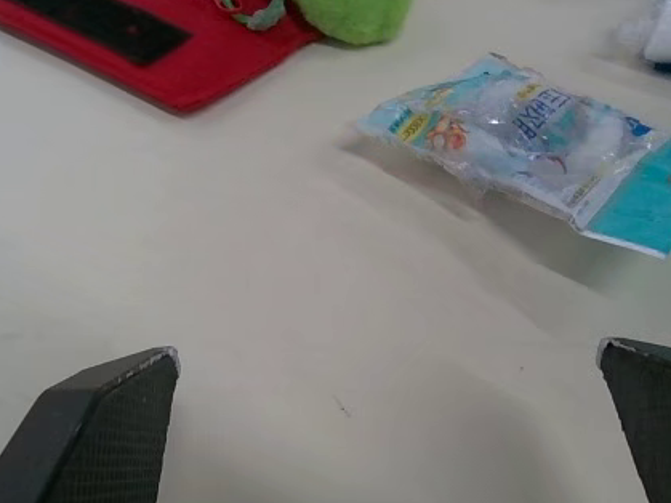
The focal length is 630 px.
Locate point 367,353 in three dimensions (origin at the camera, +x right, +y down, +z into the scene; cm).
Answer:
(0.7, 2.2, 13.1)

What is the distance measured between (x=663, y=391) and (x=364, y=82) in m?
0.152

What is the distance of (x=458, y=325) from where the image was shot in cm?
14.0

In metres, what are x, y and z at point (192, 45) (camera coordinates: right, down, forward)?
(-0.047, -0.067, 0.213)

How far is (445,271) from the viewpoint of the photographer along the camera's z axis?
0.152 metres

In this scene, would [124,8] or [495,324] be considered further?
[124,8]

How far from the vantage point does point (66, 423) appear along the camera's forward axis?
6.7 cm

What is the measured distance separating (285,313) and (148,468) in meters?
0.057

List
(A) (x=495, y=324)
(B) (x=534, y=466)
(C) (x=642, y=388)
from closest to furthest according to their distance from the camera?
(C) (x=642, y=388), (B) (x=534, y=466), (A) (x=495, y=324)

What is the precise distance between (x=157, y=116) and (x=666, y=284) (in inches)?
5.74

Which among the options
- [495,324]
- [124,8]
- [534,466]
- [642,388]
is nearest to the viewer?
[642,388]

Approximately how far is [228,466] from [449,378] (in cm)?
4.9

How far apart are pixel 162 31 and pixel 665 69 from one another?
0.179 m

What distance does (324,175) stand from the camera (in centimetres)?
17.3

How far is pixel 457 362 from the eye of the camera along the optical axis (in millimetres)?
132

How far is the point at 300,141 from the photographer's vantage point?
0.600 ft

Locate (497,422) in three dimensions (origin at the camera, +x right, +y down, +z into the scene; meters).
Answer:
(0.032, 0.034, 0.121)

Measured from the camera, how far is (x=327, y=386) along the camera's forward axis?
0.124 meters

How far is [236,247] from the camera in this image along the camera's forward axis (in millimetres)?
150

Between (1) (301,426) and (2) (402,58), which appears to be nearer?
(1) (301,426)

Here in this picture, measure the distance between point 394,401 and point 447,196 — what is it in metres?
0.069

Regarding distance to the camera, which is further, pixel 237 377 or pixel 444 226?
pixel 444 226

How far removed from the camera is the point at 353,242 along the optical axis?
0.156 m
